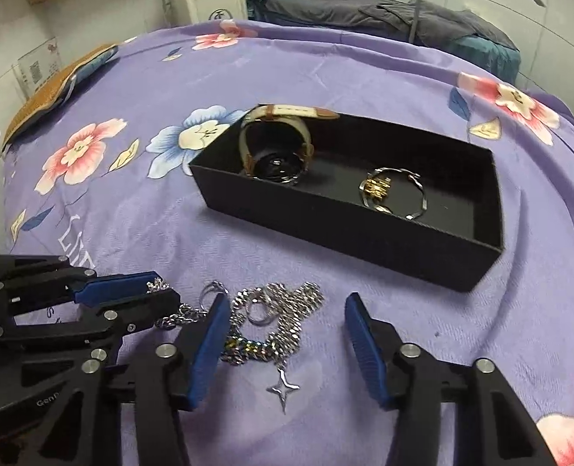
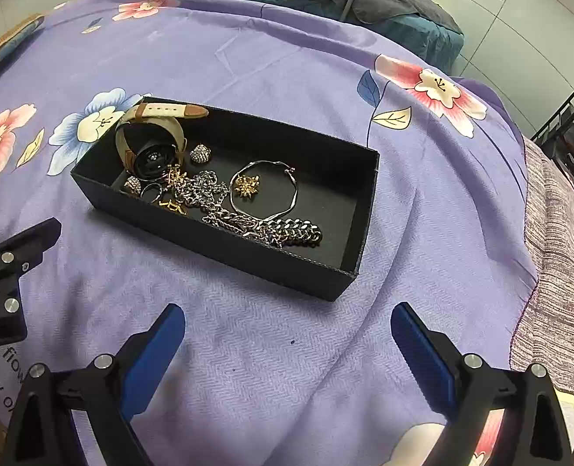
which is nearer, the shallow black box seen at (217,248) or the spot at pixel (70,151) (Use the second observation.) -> shallow black box seen at (217,248)
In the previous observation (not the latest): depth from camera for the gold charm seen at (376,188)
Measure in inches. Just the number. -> 7.2
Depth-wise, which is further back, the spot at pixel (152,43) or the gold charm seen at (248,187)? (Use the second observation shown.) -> spot at pixel (152,43)
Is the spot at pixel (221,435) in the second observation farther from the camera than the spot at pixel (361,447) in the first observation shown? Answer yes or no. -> Yes.
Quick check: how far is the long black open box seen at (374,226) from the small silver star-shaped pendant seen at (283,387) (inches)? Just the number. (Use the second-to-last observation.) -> 3.6
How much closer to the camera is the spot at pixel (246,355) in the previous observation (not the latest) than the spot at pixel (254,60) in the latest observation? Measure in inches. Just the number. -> 6.3
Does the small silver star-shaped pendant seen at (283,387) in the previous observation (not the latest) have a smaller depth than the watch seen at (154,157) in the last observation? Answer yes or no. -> Yes.
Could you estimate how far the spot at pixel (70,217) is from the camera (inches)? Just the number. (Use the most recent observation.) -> 6.4
